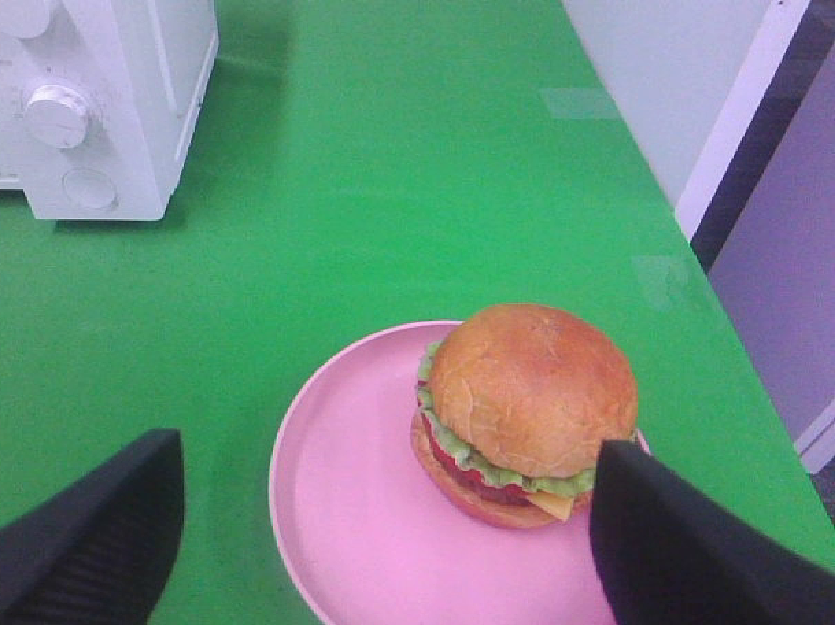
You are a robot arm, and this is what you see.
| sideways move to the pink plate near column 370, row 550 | left by 0.01 meters |
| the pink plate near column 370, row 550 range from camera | 0.36 meters |
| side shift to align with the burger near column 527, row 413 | right by 0.06 meters |
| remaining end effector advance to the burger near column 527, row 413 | 0.18 meters |
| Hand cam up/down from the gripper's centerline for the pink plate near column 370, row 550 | down |
